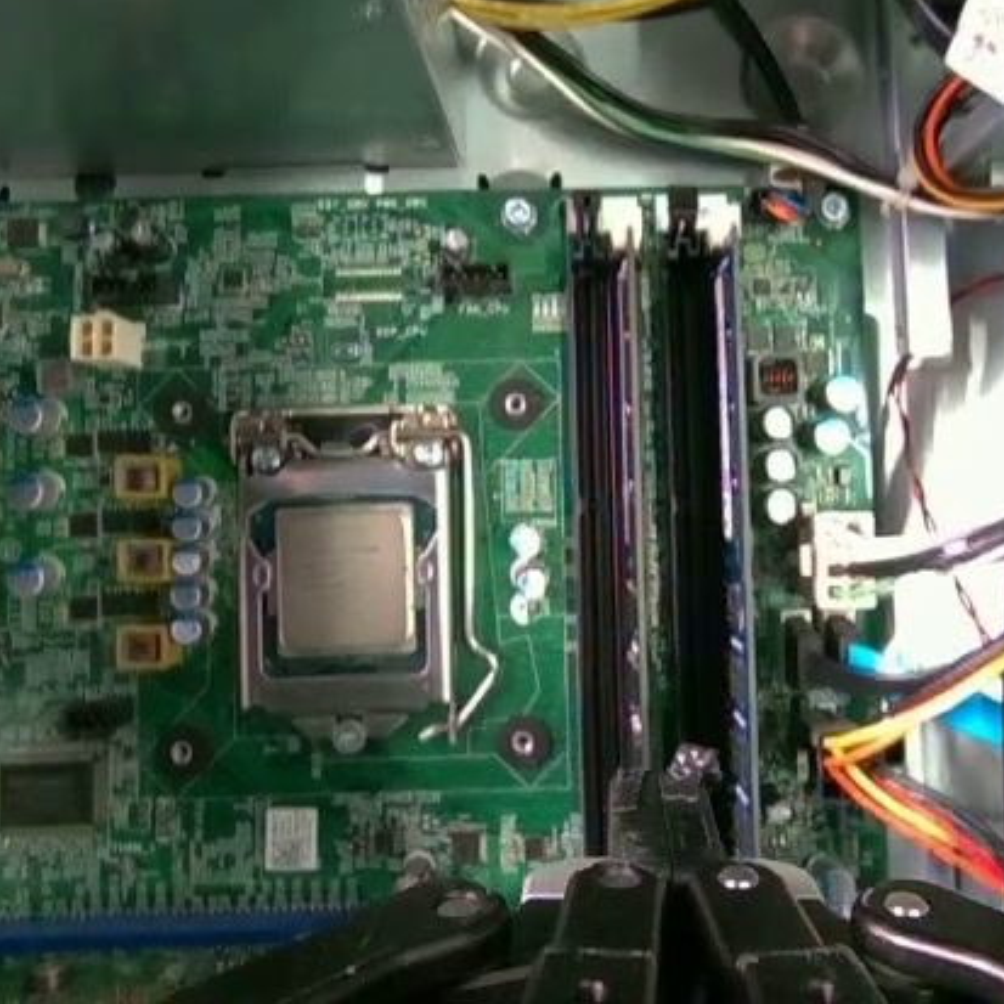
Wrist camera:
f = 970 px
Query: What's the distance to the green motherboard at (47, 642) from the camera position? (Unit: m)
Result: 0.212 m
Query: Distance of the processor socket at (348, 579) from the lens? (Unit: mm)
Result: 209 mm
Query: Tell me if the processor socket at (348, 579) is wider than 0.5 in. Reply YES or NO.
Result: YES
